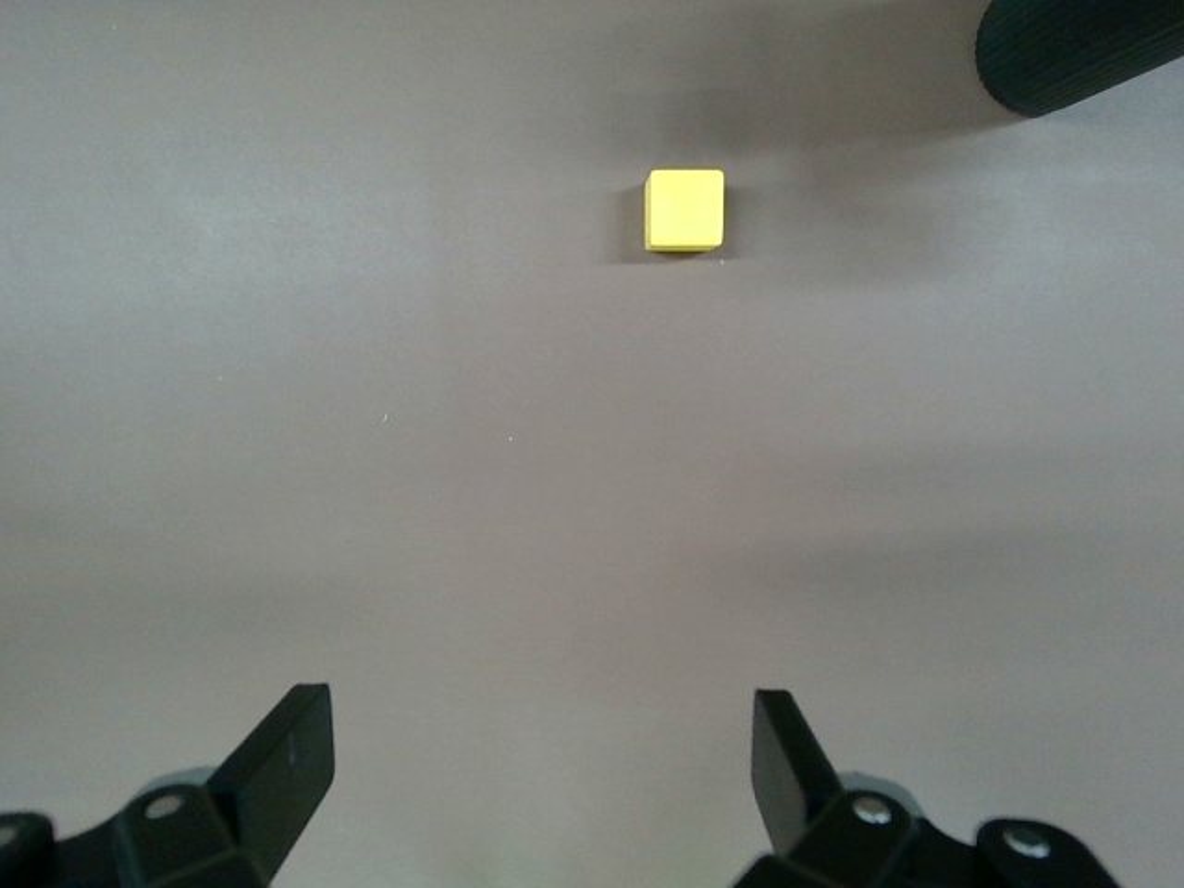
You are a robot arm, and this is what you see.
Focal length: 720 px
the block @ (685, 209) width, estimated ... 2.2in.
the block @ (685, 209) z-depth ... 18.8in.
